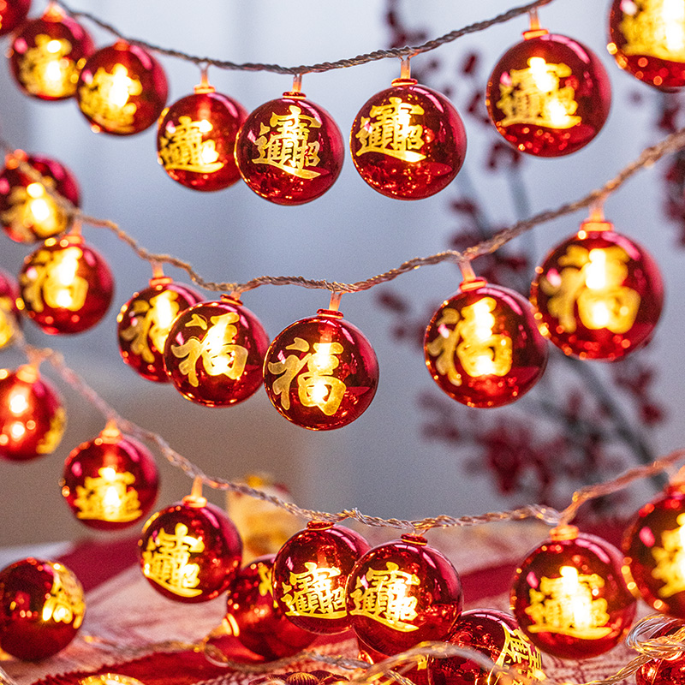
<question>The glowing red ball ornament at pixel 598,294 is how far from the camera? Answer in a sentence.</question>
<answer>From the viewpoint of this photo, the glowing red ball ornament at pixel 598,294 is 17.5in away.</answer>
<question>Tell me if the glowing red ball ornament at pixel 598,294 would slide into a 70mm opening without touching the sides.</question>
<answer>Yep.</answer>
